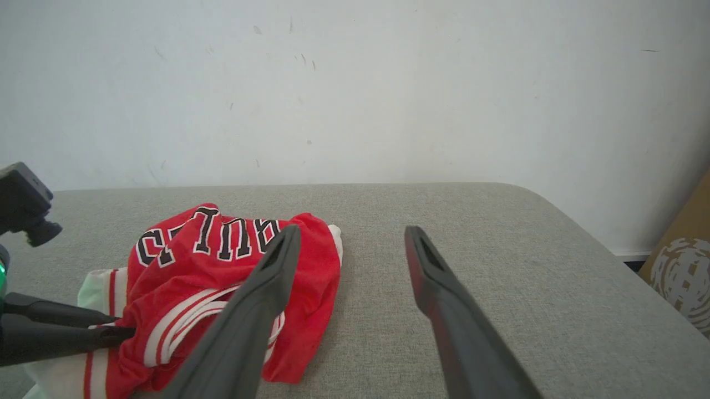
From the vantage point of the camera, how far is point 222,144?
60.9cm

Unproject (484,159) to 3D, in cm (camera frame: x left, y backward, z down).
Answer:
(-29.7, -61.7, -8.6)

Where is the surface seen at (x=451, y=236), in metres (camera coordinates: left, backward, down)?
(-0.125, -0.350, 0.050)

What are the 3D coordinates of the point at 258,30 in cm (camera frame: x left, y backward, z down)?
(17.2, -49.6, -30.6)

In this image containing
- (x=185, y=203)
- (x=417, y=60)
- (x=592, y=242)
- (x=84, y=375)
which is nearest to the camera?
(x=84, y=375)

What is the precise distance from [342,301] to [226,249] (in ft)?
0.38

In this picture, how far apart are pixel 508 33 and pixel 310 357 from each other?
0.60 m

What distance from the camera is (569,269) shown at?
0.31 metres

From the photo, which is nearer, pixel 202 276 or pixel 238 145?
pixel 202 276

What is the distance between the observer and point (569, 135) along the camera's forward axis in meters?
0.59

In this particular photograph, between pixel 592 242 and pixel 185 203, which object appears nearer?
pixel 592 242

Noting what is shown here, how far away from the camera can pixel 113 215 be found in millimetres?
401

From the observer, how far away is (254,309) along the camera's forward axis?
0.07 m

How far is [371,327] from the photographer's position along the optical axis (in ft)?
0.78

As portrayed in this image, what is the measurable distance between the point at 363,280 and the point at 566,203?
659mm

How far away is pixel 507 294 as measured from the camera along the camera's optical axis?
27.2cm

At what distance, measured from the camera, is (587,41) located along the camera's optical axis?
0.49 meters

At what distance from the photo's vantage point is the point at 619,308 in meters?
0.26

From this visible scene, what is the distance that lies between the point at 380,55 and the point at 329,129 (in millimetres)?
177

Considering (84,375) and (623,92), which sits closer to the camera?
(84,375)

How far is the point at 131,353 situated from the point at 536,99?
712 millimetres

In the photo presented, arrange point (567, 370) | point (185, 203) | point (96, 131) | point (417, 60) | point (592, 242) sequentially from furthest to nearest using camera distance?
point (96, 131) > point (417, 60) > point (185, 203) > point (592, 242) > point (567, 370)

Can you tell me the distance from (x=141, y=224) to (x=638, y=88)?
0.93 meters
